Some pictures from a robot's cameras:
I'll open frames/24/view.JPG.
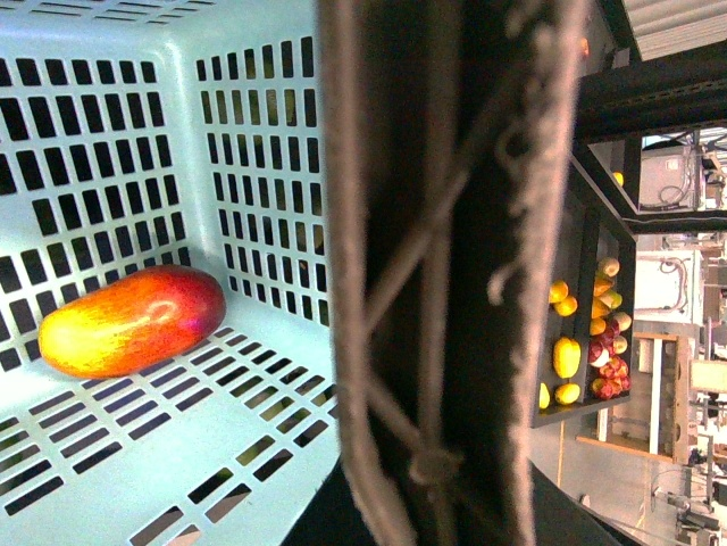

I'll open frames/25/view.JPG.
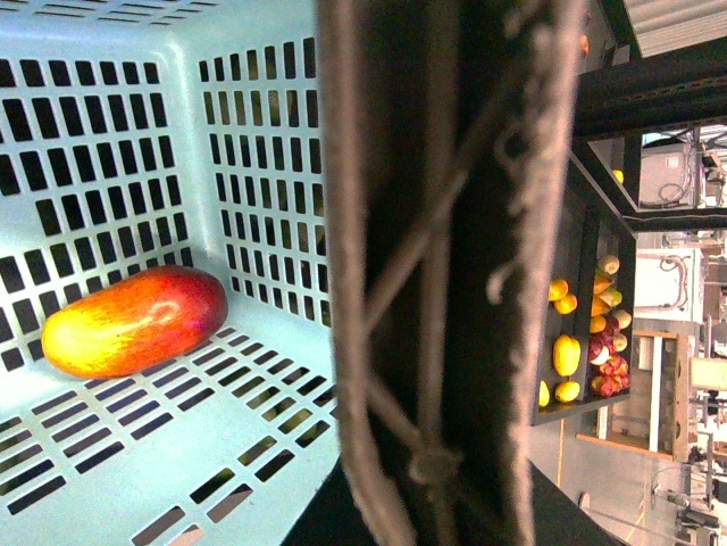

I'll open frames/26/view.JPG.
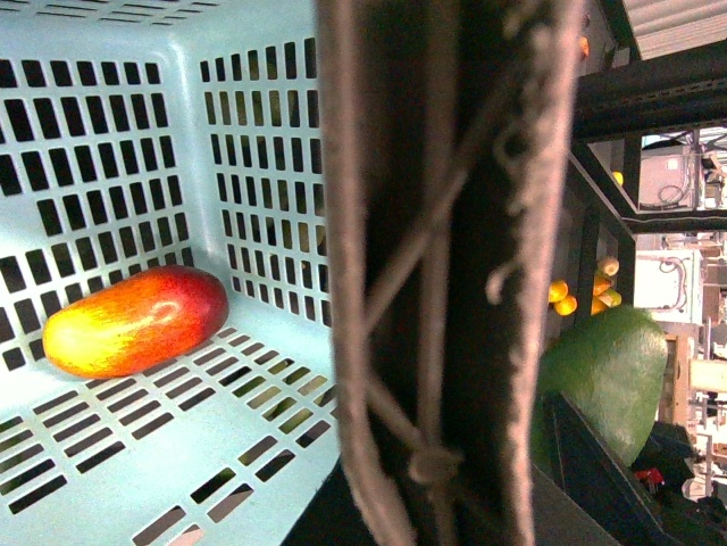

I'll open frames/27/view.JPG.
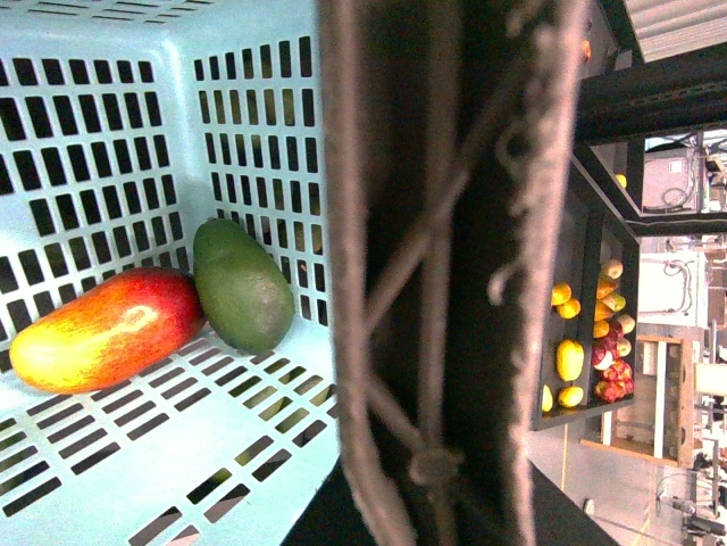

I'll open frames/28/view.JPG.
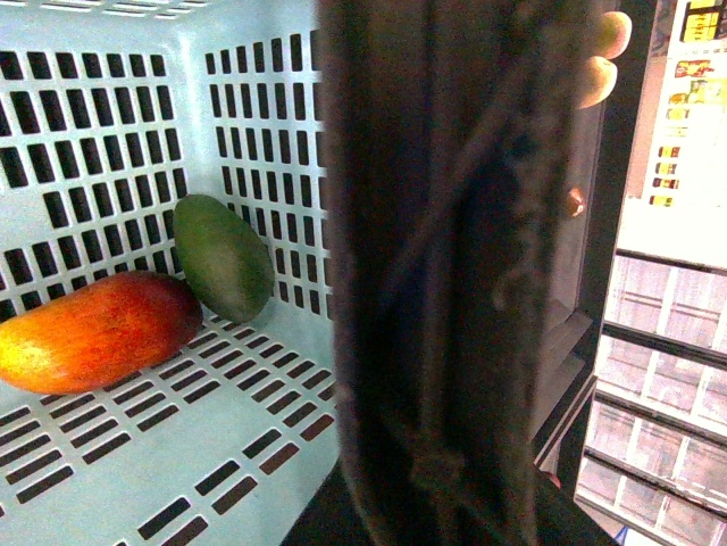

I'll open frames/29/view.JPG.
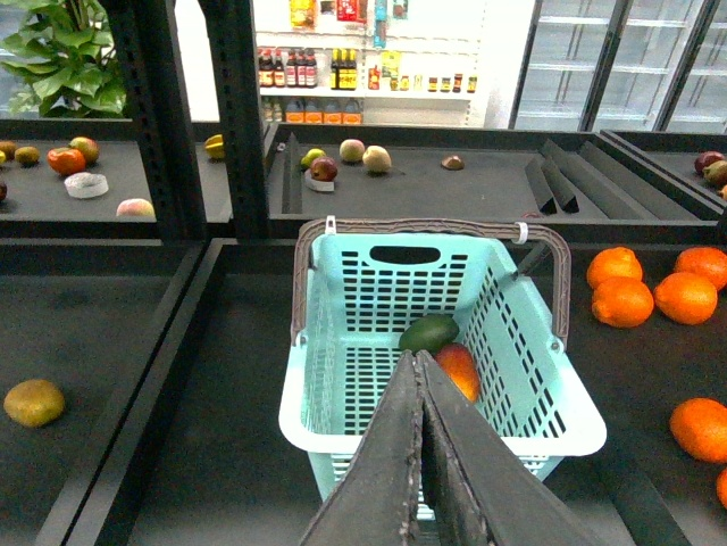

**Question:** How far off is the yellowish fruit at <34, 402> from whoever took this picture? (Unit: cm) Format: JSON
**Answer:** {"answer_cm": 58.6}

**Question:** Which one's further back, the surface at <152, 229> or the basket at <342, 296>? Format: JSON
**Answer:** {"answer": "surface at <152, 229>"}

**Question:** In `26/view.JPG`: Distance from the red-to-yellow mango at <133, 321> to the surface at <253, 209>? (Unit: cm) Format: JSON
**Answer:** {"answer_cm": 10.3}

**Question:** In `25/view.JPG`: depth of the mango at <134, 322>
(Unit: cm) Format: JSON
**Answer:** {"answer_cm": 27.1}

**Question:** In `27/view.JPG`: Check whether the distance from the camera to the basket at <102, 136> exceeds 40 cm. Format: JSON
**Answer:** {"answer": false}

